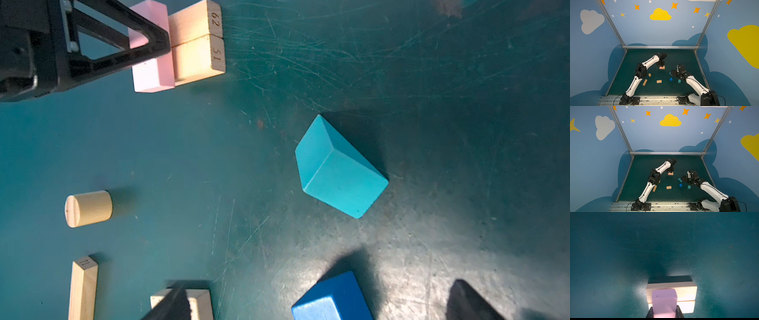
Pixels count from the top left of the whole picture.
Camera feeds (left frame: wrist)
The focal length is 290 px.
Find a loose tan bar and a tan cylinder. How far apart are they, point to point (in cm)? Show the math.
Loose tan bar: pixel (83, 296), depth ≈ 31.0 cm
Tan cylinder: pixel (87, 208), depth ≈ 28.4 cm
Difference across the image ≈ 9.7 cm
Depth difference = 31.0 − 28.4 = 2.6 cm
Total distance = √(difference across the image² + depth difference²) = √(9.7² + 2.6²) = 10.0 cm
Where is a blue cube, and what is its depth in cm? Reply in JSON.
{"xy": [331, 319], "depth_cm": 14.8}
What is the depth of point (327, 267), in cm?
18.2
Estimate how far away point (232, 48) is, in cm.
22.0
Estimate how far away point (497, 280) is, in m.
0.138
